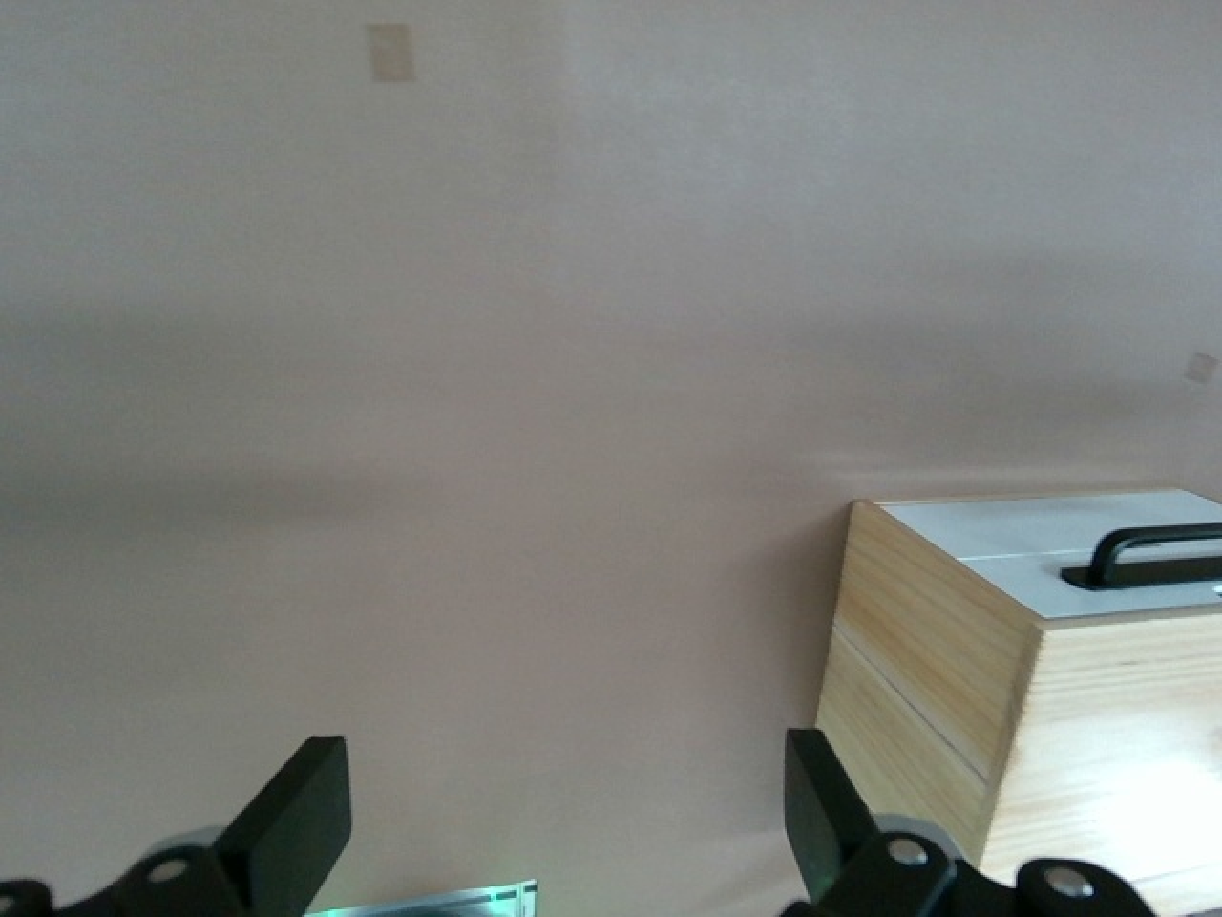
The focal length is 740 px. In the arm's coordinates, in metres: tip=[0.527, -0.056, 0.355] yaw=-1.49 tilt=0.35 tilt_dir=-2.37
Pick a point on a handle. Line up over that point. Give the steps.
Handle: pixel (1104, 574)
Where the gripper would land: (477, 379)
Error right in the picture ≈ 0.367 m
Error up in the picture ≈ -0.113 m
Picture right, in the arm's axes = (cos(yaw), sin(yaw)) = (cos(-1.49), sin(-1.49)) = (0.081, -0.997)
Picture up, in the arm's axes = (-sin(yaw), cos(yaw)) = (0.997, 0.081)
Move = error right × picture right + error up × picture up = 0.367 × (0.081, -0.997) + (-0.113) × (0.997, 0.081) = (-0.083, -0.375) m
Goal = tip + move = (0.527, -0.056) + (-0.083, -0.375) = (0.444, -0.431) m
Length of the move = √((-0.083)² + (-0.375)²) = 0.384 m
Lined up before moving (within 0.02 m)? 0.384 ≥ 0.02, so no
